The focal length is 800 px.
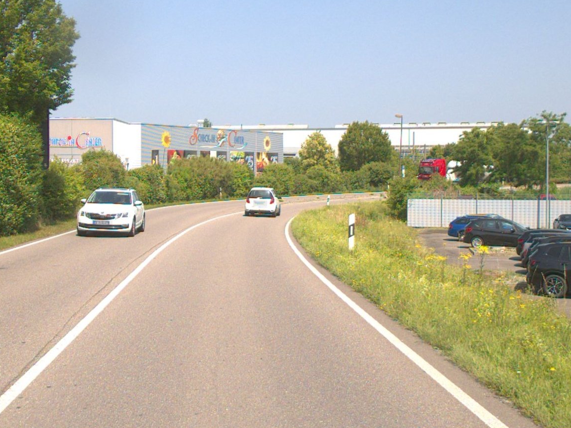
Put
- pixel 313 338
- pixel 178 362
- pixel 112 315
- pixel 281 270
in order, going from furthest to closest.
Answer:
pixel 281 270, pixel 112 315, pixel 313 338, pixel 178 362

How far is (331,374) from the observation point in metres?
7.03

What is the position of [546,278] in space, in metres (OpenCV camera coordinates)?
(8.41, 1.96, 26.57)

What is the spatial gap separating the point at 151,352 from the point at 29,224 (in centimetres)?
1811

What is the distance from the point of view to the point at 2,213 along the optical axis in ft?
72.2

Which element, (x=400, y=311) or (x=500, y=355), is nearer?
(x=500, y=355)

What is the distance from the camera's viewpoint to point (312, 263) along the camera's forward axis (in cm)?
1759

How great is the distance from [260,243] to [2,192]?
7488mm

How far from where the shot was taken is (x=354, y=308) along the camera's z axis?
36.0 ft

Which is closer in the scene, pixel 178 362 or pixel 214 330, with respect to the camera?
pixel 178 362

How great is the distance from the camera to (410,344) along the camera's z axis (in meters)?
8.37

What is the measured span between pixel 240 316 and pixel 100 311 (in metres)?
1.78

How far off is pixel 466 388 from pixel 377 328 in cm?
281

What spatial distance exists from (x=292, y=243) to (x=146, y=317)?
14.2 m

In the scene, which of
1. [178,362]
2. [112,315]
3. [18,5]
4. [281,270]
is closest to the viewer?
[178,362]

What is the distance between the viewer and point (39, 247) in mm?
20252

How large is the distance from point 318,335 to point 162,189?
1865 inches

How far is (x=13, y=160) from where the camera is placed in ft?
74.0

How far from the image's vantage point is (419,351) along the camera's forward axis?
8.03 meters

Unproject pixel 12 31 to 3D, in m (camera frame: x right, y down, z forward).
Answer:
(-8.56, -5.44, 24.47)

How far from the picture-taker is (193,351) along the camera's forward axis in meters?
7.69

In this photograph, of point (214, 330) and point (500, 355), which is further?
point (214, 330)

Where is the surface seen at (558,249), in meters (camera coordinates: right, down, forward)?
(8.79, 1.08, 26.54)
